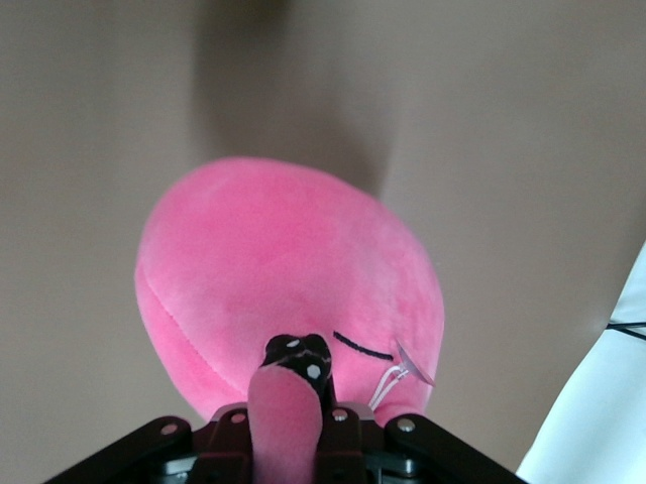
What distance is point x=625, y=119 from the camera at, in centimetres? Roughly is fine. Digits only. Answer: 39
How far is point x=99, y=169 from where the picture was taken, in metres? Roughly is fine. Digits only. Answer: 0.39
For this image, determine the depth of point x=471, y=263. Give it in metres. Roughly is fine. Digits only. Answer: 0.45
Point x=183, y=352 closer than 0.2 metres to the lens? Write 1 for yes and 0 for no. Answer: 0
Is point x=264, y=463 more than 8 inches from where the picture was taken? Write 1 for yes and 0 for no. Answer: 0
